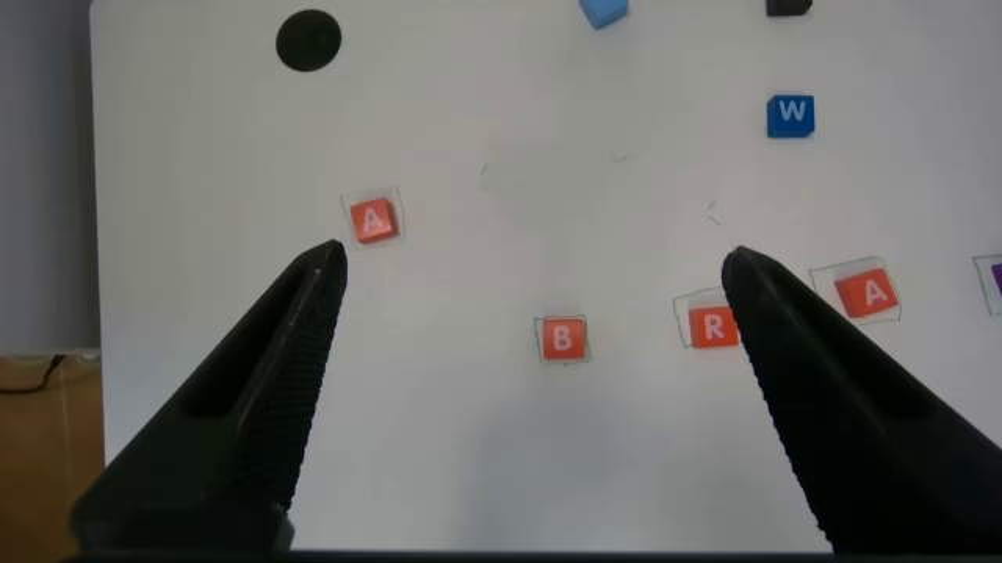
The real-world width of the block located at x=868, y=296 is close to 3.6 centimetres.
